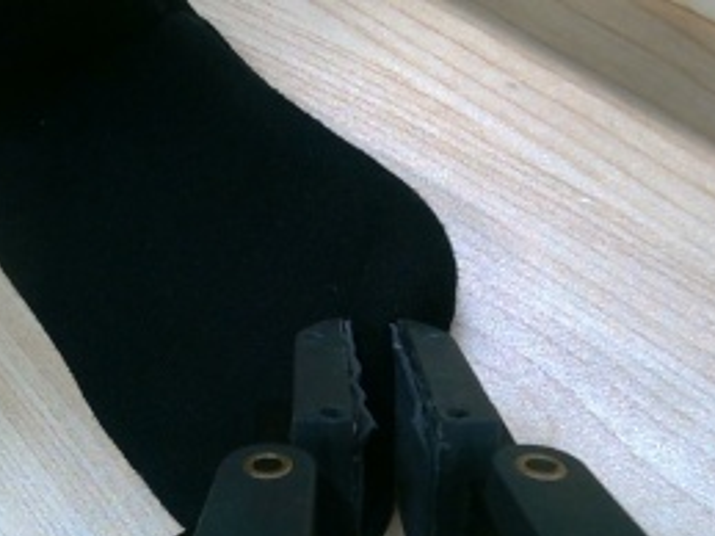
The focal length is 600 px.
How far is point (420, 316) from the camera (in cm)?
10.4
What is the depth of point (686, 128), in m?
0.12
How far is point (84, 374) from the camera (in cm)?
13.3
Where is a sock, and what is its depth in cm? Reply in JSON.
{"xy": [191, 227], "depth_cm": 13.4}
